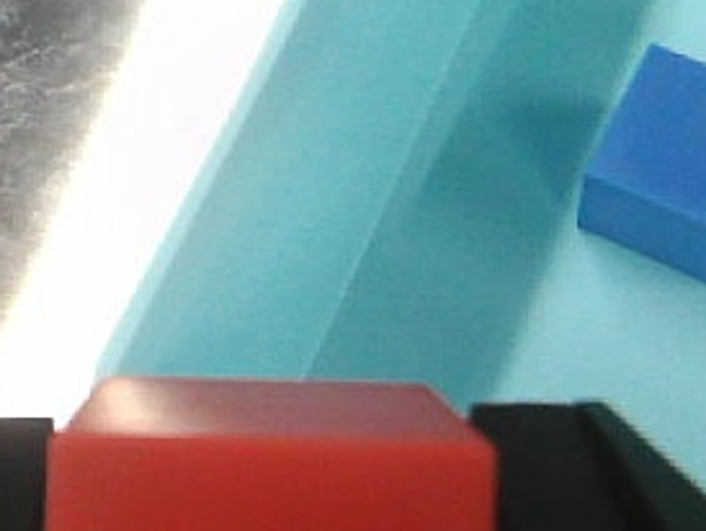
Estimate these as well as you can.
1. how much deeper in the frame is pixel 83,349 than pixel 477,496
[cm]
Around 21.3 cm.
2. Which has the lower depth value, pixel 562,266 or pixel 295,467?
Pixel 295,467.
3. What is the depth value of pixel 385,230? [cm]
Around 30.9 cm.
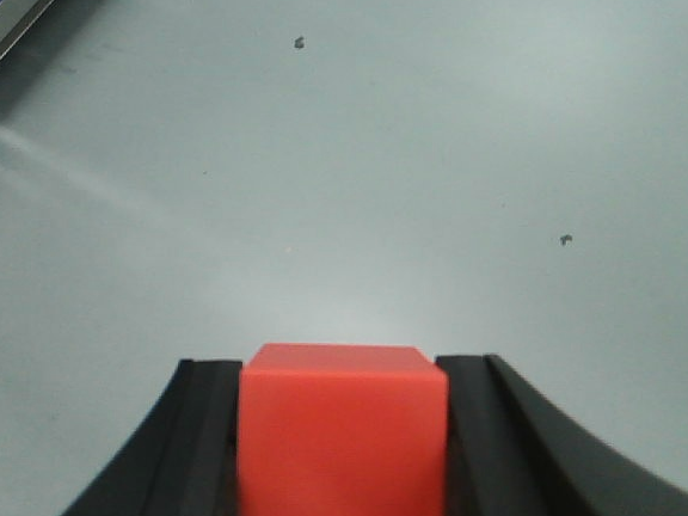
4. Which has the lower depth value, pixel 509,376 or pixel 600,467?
Pixel 600,467.
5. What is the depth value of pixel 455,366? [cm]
Around 10.2 cm.
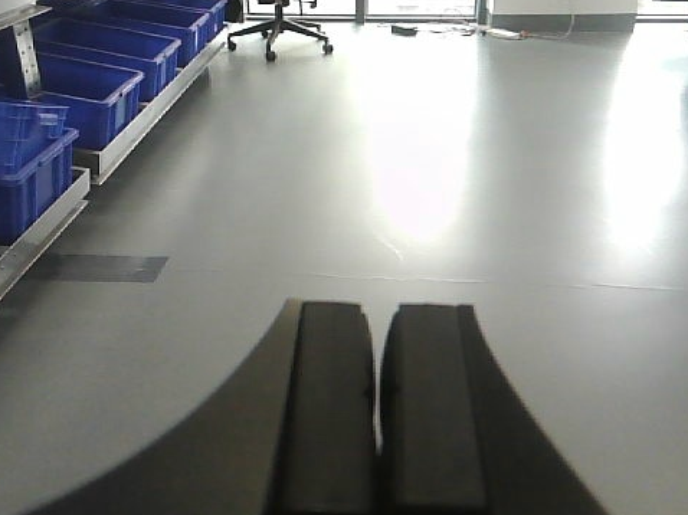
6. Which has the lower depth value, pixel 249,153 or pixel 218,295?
Pixel 218,295.
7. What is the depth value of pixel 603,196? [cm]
Around 228.6 cm.
